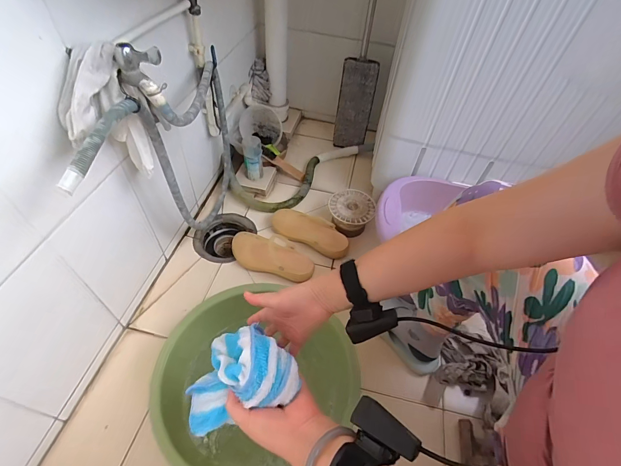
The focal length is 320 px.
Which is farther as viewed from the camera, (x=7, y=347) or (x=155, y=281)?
(x=155, y=281)

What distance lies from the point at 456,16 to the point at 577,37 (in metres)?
0.239

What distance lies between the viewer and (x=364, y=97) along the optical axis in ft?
3.852

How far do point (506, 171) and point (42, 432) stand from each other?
45.55 inches

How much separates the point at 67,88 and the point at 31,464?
0.648 m

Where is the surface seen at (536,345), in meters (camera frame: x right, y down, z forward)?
(0.301, 0.149, 0.431)

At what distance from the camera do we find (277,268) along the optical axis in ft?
2.807

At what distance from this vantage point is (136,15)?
656mm

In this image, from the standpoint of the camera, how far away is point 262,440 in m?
0.361

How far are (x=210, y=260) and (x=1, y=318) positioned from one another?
480 millimetres

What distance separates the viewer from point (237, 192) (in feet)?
3.434

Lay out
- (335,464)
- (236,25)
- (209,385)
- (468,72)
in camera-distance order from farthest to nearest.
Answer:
(236,25), (468,72), (209,385), (335,464)

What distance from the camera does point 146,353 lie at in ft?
2.416

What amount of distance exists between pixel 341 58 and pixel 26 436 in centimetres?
142.9

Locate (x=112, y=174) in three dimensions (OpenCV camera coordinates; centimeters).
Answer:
(-38.6, -11.5, 63.2)

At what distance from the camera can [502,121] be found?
31.19 inches

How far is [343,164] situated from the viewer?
1.257 m

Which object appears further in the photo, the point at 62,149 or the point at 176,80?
the point at 176,80

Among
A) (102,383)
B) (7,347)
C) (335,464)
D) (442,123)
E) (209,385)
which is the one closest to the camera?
(335,464)

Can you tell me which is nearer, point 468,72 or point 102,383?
point 102,383

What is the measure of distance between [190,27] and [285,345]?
73.2 centimetres

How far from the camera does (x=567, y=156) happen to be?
2.631 feet

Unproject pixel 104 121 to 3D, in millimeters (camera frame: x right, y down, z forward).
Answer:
(-282, -152, 442)
